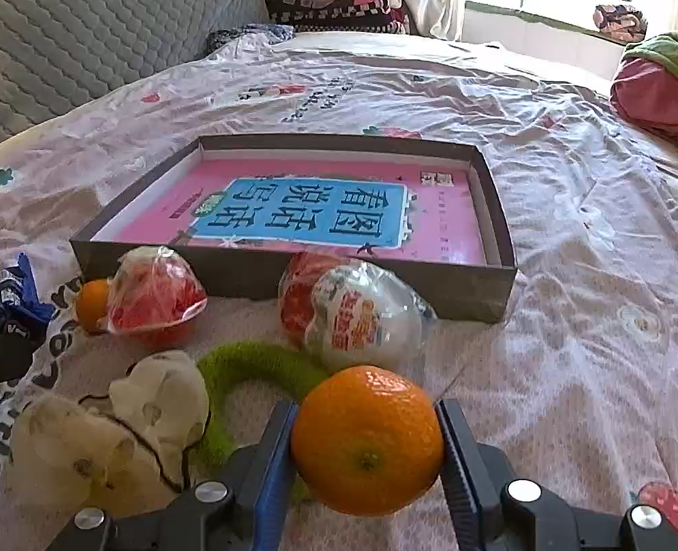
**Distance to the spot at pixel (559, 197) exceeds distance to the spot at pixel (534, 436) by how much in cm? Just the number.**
20.5

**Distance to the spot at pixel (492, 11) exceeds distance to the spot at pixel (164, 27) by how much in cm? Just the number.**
123.5

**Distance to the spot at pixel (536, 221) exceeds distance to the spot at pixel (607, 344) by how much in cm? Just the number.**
11.6

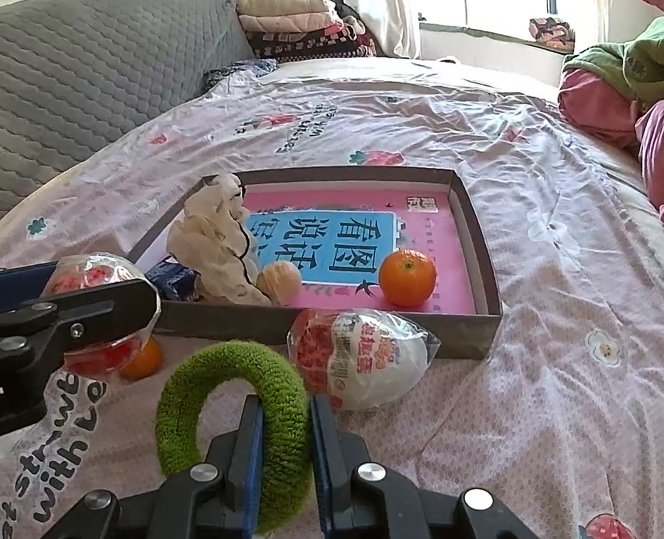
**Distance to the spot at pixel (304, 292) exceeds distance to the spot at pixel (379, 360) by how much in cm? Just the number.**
10.7

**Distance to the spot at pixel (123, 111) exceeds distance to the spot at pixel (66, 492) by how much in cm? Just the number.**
70.4

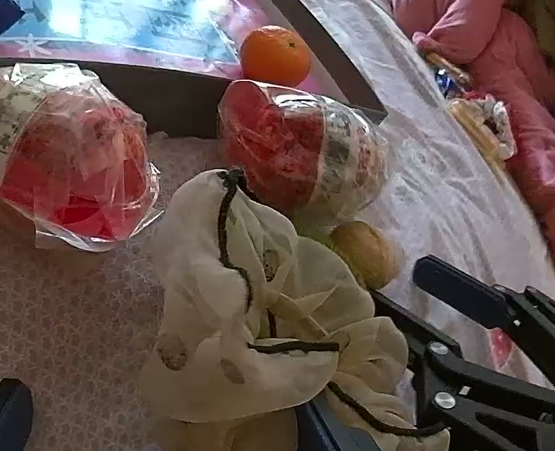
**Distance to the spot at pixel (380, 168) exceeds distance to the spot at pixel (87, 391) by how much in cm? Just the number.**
6.0

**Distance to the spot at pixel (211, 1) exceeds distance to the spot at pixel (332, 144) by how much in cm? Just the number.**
13.2

